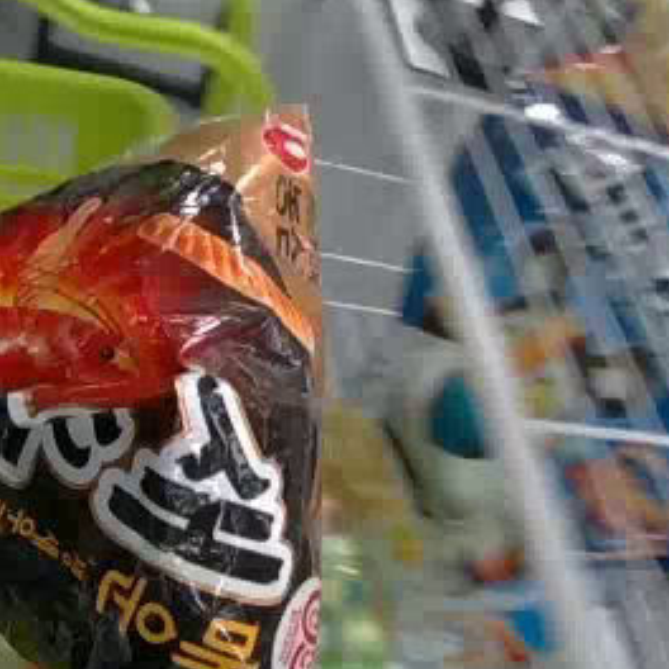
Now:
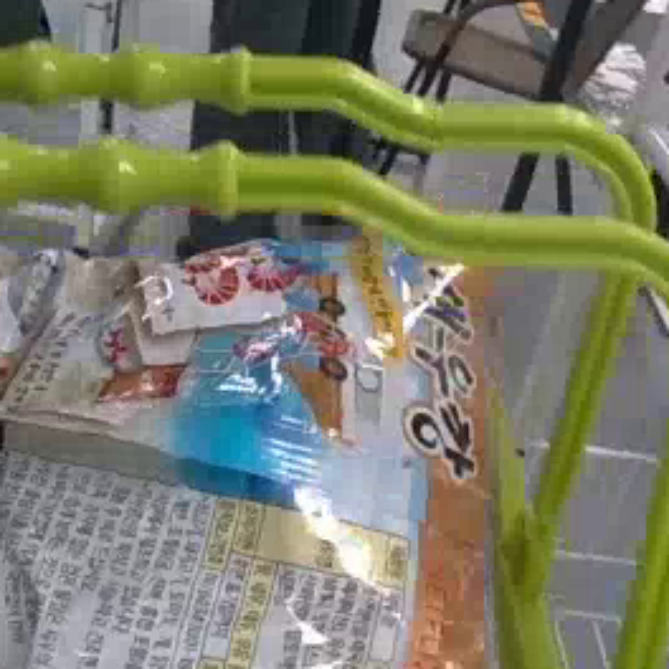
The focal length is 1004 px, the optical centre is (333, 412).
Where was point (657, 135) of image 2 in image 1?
out of view
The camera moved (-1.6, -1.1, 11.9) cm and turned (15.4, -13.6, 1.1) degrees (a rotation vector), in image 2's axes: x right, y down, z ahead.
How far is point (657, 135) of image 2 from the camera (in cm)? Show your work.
Match in image 1: out of view, so can't triangulate
Depth ≈ 38.9 cm
